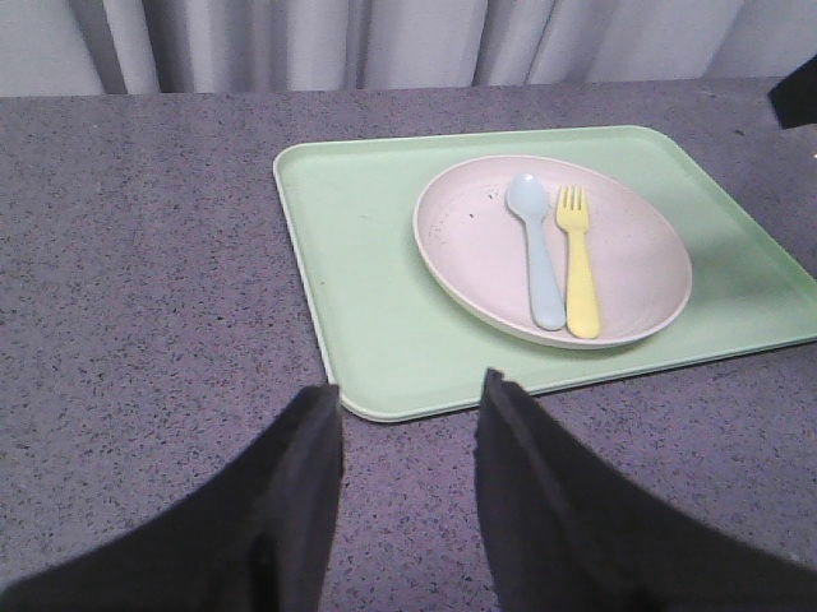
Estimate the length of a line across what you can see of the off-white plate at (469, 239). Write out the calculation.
Actual span ≈ 19.5 cm
Edges: (417, 207), (688, 297)
Span in the image = √((688 - 417)² + (297 - 207)²) = 286 px
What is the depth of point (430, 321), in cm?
41.1
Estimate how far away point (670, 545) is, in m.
0.065
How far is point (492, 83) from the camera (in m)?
0.677
